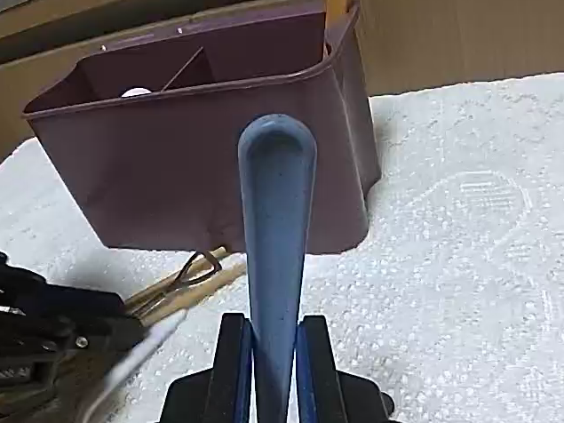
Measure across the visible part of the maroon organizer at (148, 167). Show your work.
Actual size ≈ 13.6 cm
Edge pixels: (185, 22), (216, 246)
Size in pixels = sqrt((216 - 185)^2 + (246 - 22)^2) = 226 px
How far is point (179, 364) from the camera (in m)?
0.25
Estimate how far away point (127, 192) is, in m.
0.30
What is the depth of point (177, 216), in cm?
30.4
